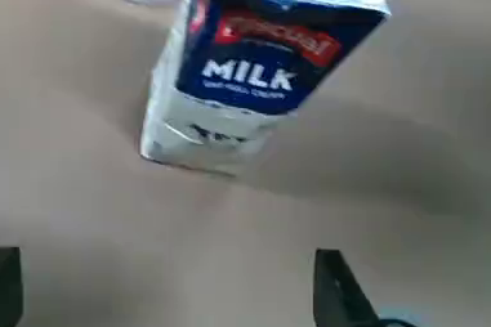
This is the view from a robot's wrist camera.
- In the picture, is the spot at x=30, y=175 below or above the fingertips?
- In the picture, the spot at x=30, y=175 is above the fingertips.
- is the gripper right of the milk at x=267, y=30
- No.
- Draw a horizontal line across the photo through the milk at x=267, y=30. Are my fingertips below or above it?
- The fingertips appear below the milk at x=267, y=30 in the photo.
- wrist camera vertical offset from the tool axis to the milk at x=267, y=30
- Shift 7.0cm up to line up.
